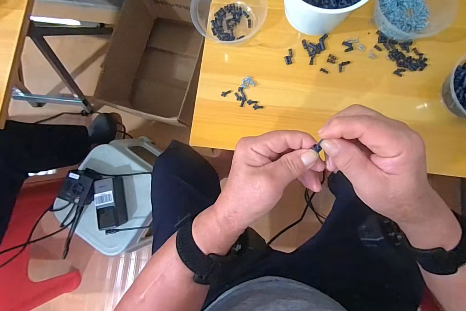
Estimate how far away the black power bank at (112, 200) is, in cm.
67.1
